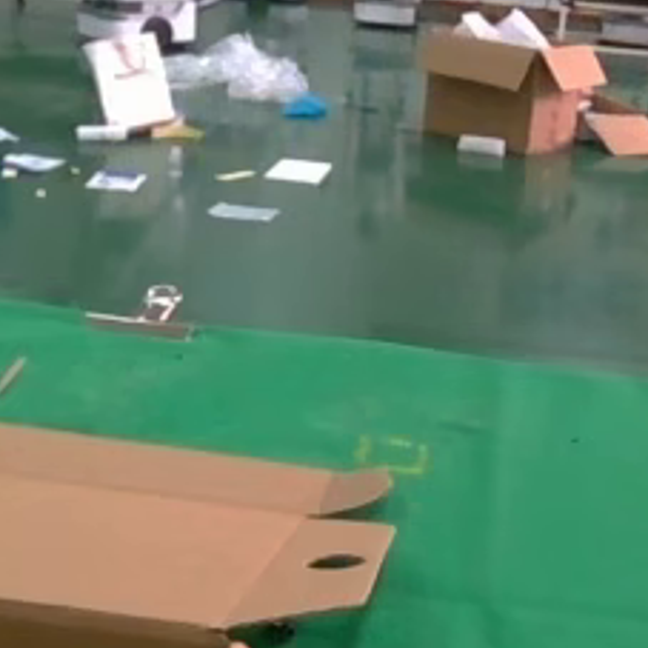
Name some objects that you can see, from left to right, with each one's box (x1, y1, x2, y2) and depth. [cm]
1. metal binder clip: [86, 285, 194, 340], 79.8 cm
2. clear plastic bag: [166, 34, 308, 103], 473.7 cm
3. open brown cardboard box: [420, 31, 605, 157], 406.6 cm

